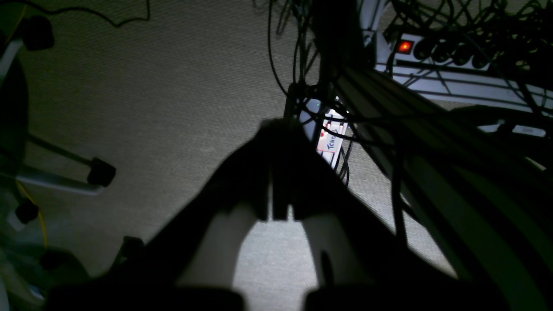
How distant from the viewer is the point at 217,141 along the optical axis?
0.672m

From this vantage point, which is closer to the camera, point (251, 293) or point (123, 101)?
point (123, 101)

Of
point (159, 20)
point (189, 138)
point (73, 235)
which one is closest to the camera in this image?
point (159, 20)

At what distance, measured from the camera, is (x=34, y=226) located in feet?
2.964

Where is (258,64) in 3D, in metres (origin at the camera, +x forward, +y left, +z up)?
(0.562, 0.054, 0.224)

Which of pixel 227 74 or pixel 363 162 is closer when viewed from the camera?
pixel 227 74

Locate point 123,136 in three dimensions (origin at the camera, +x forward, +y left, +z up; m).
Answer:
(0.681, 0.459, 0.062)

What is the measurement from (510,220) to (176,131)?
69.3 cm

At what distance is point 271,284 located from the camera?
3.396ft

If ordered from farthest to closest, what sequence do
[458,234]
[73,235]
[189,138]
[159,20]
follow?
[73,235] → [189,138] → [159,20] → [458,234]

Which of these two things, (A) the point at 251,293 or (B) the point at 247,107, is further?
(A) the point at 251,293

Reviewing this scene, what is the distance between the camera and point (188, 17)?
525 millimetres

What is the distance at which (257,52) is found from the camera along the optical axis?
55.0 centimetres

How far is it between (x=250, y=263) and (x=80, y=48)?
2.943 ft

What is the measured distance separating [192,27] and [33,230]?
1.048m

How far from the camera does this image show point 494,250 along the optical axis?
0.383 ft

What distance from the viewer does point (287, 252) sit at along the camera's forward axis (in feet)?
3.032

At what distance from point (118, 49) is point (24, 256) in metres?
1.106

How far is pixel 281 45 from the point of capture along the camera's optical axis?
539mm

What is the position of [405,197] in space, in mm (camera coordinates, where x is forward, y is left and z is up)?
(198, -105, -34)

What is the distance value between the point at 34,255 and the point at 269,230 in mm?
1053

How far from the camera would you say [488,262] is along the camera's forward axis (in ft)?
0.396

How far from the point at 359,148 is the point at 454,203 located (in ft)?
1.822
